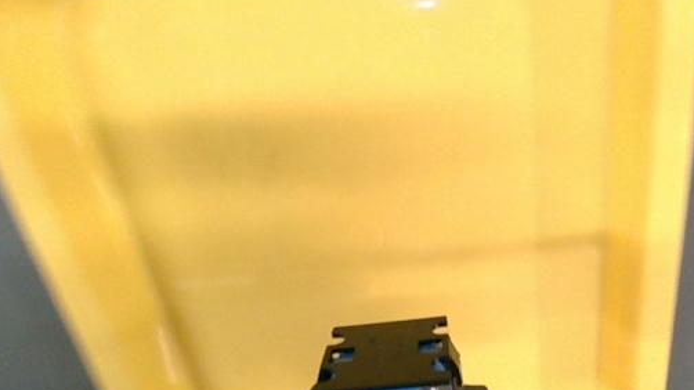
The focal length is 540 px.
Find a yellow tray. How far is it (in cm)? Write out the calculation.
Location: (275, 122)
Edges: (2, 187), (687, 187)
Size in the image = 687 − 2 = 685 px
True size ≈ 26.9 cm
Depth = focal length × true size / size in the image = 540 × 26.9 / 685 = 21.2 cm
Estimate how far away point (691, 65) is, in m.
0.193
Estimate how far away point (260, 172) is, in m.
0.235
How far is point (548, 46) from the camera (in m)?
0.212
